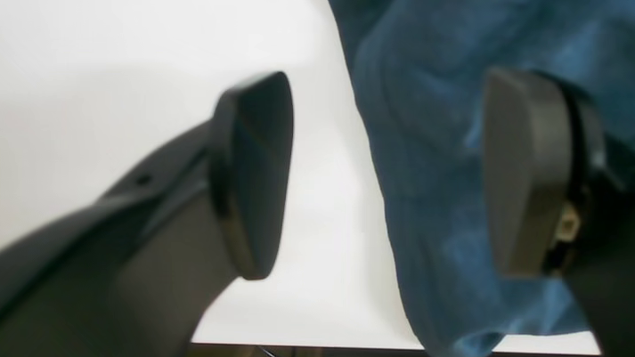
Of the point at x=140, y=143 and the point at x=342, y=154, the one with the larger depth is the point at x=140, y=143.
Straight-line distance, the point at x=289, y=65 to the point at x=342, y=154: 4 cm.
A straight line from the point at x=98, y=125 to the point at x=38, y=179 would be 5 cm long.
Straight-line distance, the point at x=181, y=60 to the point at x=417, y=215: 12 cm.
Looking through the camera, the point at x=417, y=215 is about 18 cm away.
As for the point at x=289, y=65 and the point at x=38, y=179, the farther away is the point at x=38, y=179.
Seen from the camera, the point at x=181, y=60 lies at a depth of 21 cm.
